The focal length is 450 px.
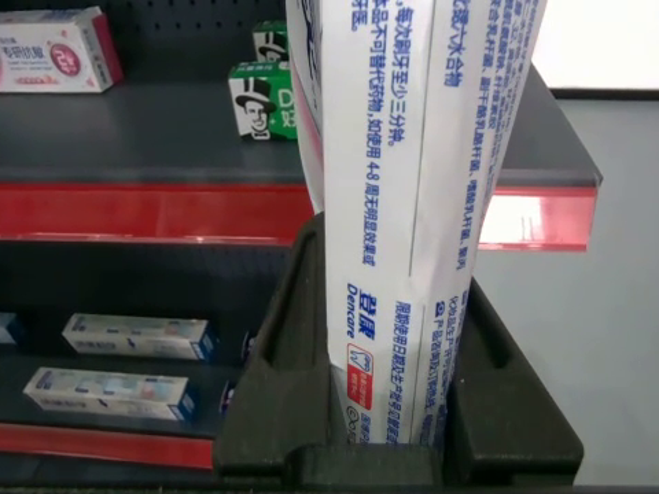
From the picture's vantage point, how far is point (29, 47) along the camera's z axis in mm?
417

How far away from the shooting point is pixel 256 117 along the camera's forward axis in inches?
12.96

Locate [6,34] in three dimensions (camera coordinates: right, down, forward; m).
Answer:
(-0.294, -0.194, 0.414)

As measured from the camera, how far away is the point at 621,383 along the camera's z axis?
1.093m

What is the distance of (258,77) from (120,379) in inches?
19.27

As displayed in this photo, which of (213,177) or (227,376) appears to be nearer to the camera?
(213,177)

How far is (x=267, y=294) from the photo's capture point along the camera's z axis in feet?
2.475

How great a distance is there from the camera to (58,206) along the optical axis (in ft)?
1.082

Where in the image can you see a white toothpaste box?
(418, 124)

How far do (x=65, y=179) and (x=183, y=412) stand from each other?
40.0 cm

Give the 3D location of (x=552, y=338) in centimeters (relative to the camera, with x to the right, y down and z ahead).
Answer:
(59.9, 24.5, 118.4)

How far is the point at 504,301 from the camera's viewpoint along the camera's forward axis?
49.83 inches

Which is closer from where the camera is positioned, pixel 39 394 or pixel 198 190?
pixel 198 190

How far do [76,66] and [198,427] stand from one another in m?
0.465

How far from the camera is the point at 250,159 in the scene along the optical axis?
318 millimetres

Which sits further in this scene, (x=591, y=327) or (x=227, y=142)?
(x=591, y=327)

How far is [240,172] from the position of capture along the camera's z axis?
0.308 metres

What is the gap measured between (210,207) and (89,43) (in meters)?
0.233
